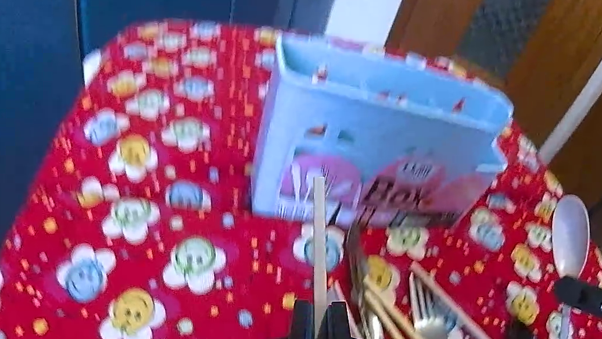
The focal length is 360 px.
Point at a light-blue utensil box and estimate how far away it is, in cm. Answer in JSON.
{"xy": [384, 135], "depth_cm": 21.0}
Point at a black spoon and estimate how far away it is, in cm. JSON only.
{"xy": [520, 338], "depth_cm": 23.4}
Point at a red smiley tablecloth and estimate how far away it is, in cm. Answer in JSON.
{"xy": [128, 263], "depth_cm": 20.4}
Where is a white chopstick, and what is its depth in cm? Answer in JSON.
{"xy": [317, 228], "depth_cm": 14.6}
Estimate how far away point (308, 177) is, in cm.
22.7
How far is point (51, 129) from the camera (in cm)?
50.4
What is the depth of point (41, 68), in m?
0.413
